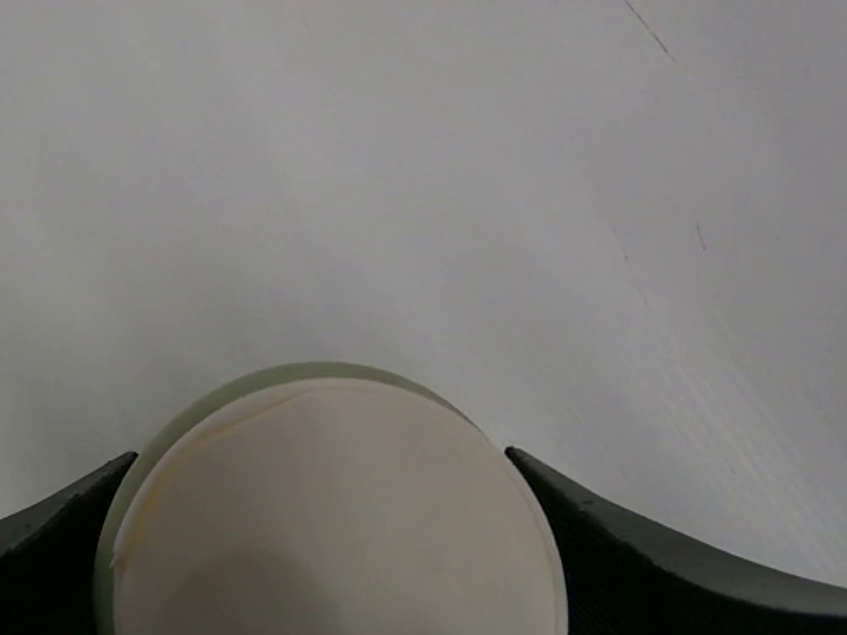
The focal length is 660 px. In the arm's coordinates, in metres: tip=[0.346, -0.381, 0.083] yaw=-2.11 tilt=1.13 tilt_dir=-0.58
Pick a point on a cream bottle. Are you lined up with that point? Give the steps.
Cream bottle: at (331, 587)
Where the gripper would land if lowered vertically: (320, 467)
Offset right in the image ≈ -0.004 m
Offset up in the image ≈ -0.023 m
Image right, in the arm's axes = (cos(yaw), sin(yaw)) = (cos(-2.11), sin(-2.11)) = (-0.513, -0.858)
Image up, in the arm's axes = (-sin(yaw), cos(yaw)) = (0.858, -0.513)
Move = offset right × image right + offset up × image up = -0.004 × (-0.513, -0.858) + (-0.023) × (0.858, -0.513) = (-0.018, 0.015) m
New position = tip + move = (0.346, -0.381) + (-0.018, 0.015) = (0.328, -0.366) m
Length of the move = √((-0.018)² + 0.015²) = 0.023 m
Lined up (within 0.02 m)? 0.023 ≥ 0.02, so no
